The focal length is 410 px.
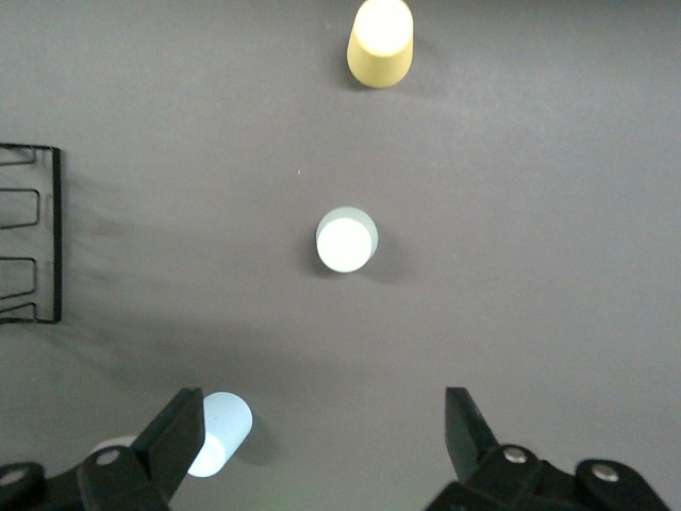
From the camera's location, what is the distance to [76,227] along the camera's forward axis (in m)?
0.522

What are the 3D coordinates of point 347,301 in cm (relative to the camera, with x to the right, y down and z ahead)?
(0.5, 5.7, 52.4)

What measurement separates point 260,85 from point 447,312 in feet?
1.182

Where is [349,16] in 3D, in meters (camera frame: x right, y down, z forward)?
(0.007, -0.279, 0.475)

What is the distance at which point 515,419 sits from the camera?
53.9 centimetres

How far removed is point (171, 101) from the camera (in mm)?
496

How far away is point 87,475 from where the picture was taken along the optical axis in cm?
9.8

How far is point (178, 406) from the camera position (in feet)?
0.438

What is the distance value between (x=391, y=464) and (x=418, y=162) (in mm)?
401

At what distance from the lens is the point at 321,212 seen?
1.669 feet

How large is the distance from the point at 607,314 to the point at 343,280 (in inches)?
13.19

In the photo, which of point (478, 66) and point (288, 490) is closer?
point (478, 66)

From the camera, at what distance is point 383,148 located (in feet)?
1.624

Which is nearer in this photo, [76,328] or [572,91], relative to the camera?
[572,91]

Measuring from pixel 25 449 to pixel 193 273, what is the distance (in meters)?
0.357

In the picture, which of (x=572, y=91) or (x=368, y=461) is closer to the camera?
(x=572, y=91)

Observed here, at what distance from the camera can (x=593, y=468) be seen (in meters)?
0.097

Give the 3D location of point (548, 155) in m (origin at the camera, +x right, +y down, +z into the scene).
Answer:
(0.245, -0.121, 0.489)

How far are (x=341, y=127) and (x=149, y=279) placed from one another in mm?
310

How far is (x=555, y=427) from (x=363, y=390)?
25.9 centimetres

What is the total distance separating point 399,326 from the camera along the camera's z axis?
0.526 metres
